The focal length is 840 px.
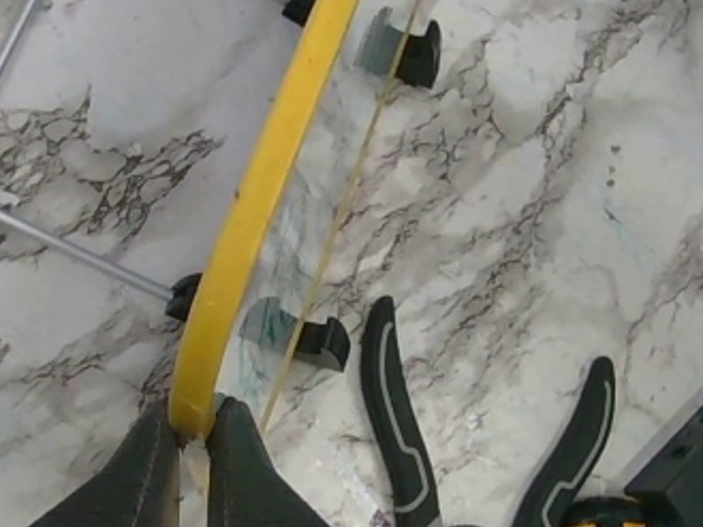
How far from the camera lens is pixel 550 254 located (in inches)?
16.10

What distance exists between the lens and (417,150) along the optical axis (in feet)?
1.280

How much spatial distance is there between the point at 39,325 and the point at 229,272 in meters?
0.214

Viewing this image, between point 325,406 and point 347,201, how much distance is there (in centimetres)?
9.0

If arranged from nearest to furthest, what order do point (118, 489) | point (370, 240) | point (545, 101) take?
point (118, 489)
point (370, 240)
point (545, 101)

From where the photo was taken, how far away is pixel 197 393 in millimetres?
115

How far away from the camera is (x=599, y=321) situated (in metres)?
0.412

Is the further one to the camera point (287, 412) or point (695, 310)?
point (695, 310)

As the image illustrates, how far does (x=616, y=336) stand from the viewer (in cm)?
41.5

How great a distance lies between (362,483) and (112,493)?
0.837 ft

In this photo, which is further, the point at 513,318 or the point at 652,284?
the point at 652,284

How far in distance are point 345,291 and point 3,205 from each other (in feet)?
0.468

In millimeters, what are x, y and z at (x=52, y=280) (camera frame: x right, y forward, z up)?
(-112, 304, -6)

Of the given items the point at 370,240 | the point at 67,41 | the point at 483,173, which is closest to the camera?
the point at 67,41

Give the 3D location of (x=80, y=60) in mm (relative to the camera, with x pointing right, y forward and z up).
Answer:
(-109, 329, 81)

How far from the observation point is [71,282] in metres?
0.307

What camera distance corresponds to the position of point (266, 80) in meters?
0.364

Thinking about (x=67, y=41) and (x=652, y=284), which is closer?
(x=67, y=41)

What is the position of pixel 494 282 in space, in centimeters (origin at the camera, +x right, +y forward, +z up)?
(6.4, 39.1, -0.9)

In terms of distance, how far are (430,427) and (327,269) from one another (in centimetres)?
8.0

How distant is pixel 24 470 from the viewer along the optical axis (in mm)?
284

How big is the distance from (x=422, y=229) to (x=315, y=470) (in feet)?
0.387

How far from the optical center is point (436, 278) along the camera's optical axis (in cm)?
37.9
